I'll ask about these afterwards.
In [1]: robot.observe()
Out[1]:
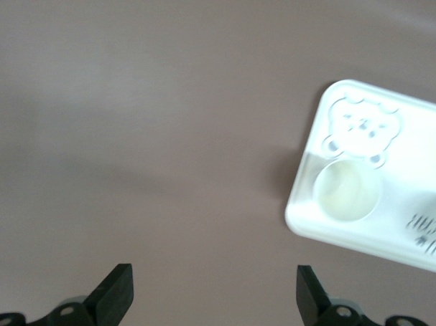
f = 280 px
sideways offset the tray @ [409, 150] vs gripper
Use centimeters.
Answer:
25.7 centimetres right
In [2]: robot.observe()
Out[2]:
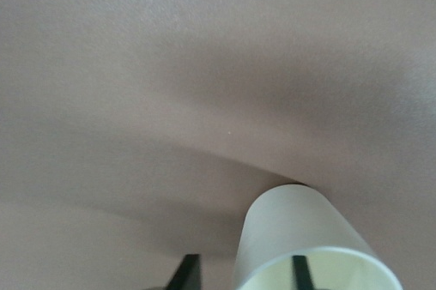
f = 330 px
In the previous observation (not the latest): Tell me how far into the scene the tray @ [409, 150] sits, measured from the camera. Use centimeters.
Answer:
38.4 centimetres
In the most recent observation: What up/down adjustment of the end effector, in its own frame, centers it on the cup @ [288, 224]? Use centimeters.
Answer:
3.2 centimetres up
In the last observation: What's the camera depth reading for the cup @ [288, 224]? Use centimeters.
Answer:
15.6 centimetres
